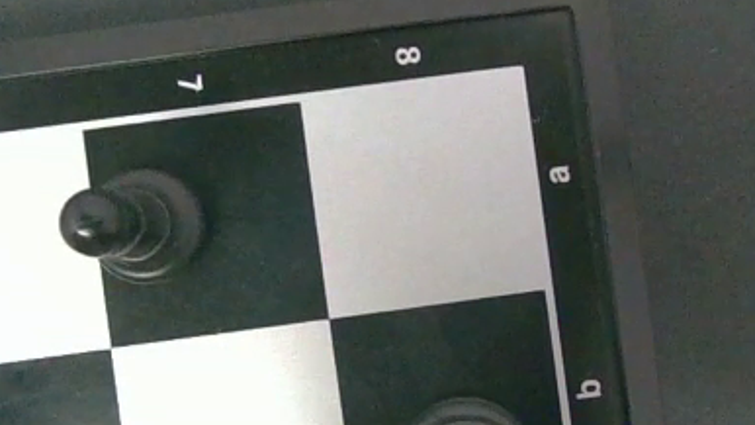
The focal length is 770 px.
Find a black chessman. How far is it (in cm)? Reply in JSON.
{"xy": [141, 224], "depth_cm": 9.4}
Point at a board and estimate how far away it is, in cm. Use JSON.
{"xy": [401, 163], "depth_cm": 11.1}
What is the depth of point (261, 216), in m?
0.110
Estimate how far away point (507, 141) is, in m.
0.112
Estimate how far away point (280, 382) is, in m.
0.110
